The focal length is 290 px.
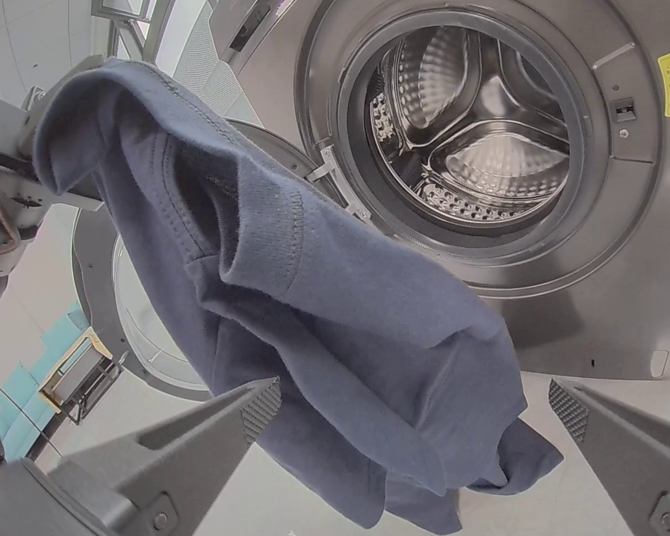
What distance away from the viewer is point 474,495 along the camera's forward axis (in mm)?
370

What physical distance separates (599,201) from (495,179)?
35.4 cm

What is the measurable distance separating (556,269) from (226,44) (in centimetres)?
58.3

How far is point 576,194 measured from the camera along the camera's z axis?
21.4 centimetres

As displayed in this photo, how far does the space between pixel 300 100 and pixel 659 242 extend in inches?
19.23

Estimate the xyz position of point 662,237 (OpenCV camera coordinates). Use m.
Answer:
(0.319, -0.021, 0.164)

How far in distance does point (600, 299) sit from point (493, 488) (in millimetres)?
310

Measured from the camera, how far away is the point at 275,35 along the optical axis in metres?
0.320

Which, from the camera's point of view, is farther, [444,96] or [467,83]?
[444,96]

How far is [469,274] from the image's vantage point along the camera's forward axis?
39.4cm

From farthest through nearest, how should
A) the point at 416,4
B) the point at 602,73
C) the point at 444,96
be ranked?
the point at 444,96
the point at 416,4
the point at 602,73

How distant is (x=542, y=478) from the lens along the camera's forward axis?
1.039 feet

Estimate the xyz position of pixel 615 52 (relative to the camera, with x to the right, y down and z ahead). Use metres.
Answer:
(0.209, -0.169, 0.113)

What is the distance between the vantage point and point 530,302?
342 mm

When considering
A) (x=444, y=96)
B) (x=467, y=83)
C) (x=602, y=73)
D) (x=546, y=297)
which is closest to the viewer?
(x=602, y=73)

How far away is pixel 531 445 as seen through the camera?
337 millimetres

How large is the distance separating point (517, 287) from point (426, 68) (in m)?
0.465

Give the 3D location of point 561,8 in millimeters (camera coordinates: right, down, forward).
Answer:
(166, -207, 122)

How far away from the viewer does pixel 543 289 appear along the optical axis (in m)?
0.313

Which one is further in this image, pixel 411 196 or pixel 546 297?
pixel 411 196

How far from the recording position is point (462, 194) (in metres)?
0.575

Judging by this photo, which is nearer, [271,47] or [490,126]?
[271,47]

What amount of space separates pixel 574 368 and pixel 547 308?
166 mm
